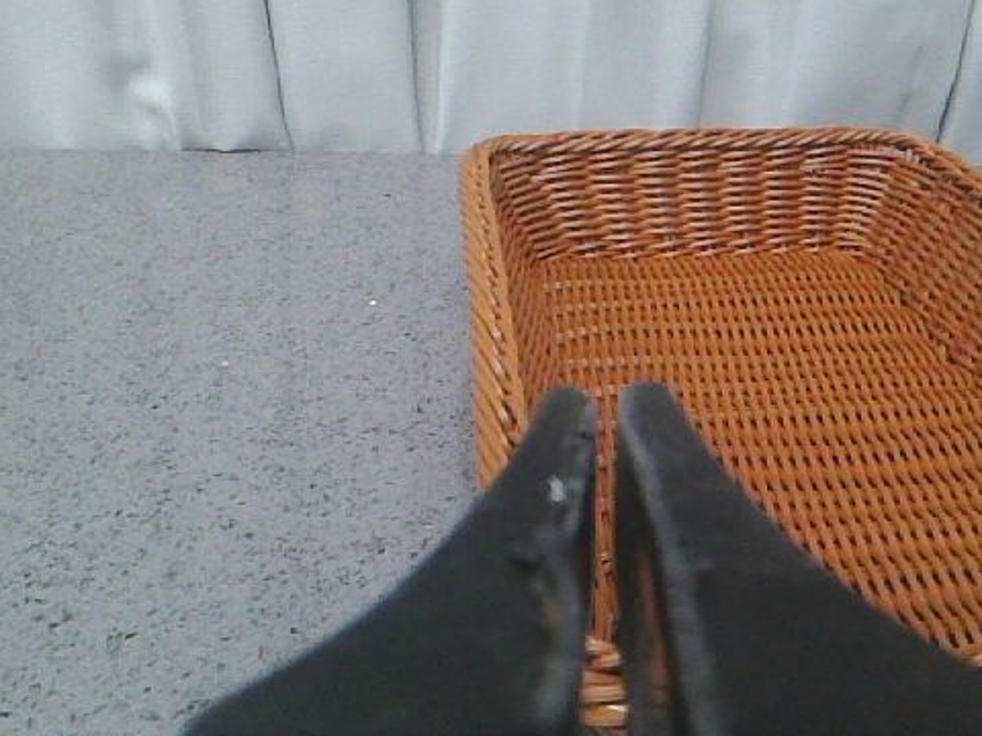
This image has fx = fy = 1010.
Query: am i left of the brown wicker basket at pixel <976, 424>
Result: yes
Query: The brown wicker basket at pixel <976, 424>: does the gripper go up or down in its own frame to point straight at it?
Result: down
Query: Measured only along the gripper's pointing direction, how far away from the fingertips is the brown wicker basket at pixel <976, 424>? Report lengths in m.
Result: 0.235
